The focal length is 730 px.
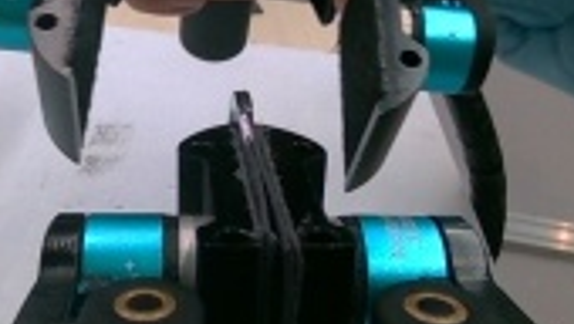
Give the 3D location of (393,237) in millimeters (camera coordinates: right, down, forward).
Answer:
(12, 9, 92)

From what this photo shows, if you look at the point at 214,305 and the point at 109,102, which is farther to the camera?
the point at 109,102

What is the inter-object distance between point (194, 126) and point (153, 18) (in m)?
0.156

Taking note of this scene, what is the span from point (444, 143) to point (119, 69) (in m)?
0.218

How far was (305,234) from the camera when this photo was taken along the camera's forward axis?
0.086m

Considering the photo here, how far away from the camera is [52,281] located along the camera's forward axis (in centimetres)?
8.3

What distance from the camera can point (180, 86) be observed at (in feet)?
1.584

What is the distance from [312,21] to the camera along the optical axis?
0.629 m

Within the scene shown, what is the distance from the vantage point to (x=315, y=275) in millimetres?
83

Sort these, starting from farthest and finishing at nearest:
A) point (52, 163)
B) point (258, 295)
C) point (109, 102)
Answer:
1. point (109, 102)
2. point (52, 163)
3. point (258, 295)

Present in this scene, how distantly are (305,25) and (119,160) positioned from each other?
266mm

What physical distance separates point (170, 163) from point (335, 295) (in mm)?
338

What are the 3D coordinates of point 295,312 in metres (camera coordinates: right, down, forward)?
(0.001, 0.017, 0.083)

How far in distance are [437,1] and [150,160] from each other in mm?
294

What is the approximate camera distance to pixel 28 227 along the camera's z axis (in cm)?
34.9

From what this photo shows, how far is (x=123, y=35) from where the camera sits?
0.523 m

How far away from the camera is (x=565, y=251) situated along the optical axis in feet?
5.184

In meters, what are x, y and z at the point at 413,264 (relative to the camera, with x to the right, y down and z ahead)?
(0.014, 0.012, 0.090)

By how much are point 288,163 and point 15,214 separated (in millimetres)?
293

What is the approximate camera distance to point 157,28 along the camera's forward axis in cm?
55.0

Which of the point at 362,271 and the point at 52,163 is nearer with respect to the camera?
the point at 362,271

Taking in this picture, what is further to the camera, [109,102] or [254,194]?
[109,102]

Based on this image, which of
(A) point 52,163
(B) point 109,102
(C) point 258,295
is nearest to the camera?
(C) point 258,295
